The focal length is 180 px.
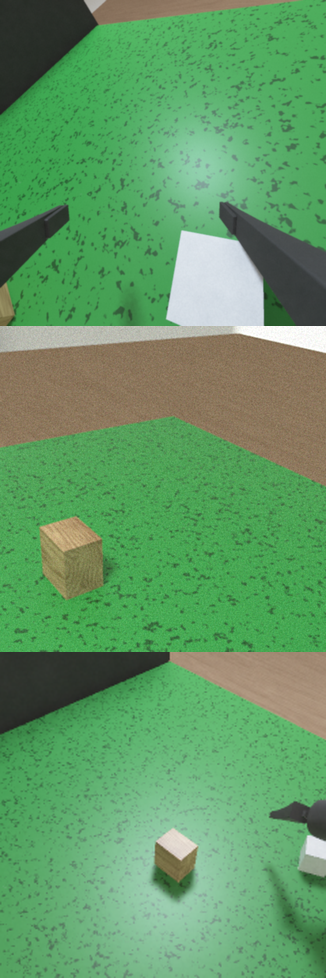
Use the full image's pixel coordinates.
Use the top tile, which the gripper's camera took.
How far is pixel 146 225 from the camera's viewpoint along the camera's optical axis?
16.3cm

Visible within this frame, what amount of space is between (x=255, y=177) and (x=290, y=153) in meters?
0.03

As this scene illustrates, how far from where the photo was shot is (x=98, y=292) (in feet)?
0.49

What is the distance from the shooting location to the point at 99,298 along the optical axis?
146mm

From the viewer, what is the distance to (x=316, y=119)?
0.495ft

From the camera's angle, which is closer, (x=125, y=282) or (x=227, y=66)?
(x=125, y=282)

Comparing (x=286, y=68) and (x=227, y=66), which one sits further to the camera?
(x=227, y=66)

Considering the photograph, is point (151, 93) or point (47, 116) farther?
point (47, 116)

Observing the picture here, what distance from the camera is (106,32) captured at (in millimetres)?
500

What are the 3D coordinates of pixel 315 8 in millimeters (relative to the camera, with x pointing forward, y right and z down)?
(219, 187, -190)

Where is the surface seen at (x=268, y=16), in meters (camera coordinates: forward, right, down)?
(0.248, 0.146, -0.204)

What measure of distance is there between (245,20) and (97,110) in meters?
0.27

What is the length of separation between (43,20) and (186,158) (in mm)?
606

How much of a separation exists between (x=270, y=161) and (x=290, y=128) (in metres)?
0.04

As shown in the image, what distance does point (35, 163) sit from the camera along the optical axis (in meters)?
0.29

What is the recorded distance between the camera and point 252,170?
0.15 meters

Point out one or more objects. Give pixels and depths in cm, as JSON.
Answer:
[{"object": "cube", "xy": [215, 284], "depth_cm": 8.7}]

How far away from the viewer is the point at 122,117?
26.2 cm
